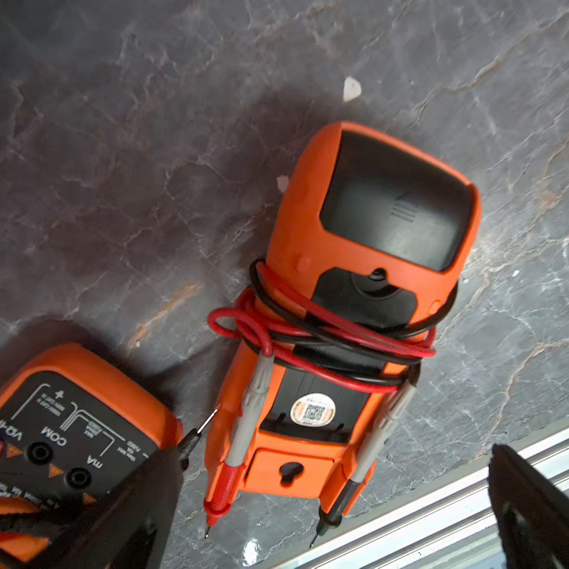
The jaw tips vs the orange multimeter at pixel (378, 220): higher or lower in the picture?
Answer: lower
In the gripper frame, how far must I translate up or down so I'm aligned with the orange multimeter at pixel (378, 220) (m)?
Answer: 0.055 m up
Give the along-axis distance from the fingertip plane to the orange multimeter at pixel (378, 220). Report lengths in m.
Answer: roughly 0.048 m
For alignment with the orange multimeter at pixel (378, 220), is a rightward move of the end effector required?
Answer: yep
